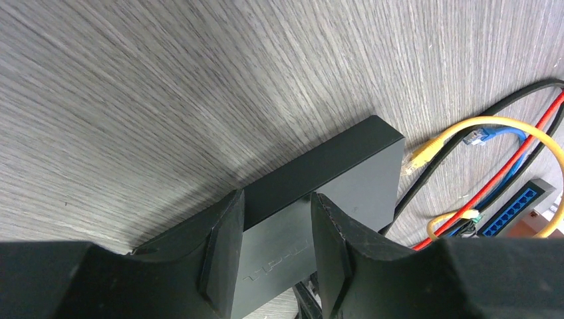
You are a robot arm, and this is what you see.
Input: I want to know how far the surface at (286, 137) is from the camera.
Output: 153 mm.
Input: Tell me the distance from the camera to the surface at (288, 78).
Output: Roughly 130 mm from the viewpoint.
Input: Give the depth of the surface at (320, 250) relative to the camera.
Output: About 108 mm.
Input: If I'm looking through this camera, how far away is the surface at (534, 194)?
Output: Approximately 491 mm.
Input: Camera-to-surface at (364, 63) range?
Output: The depth is 146 mm.
Input: Does the camera see the surface at (111, 68) at a greater distance than the surface at (473, 22)? Answer yes or no.
Output: No
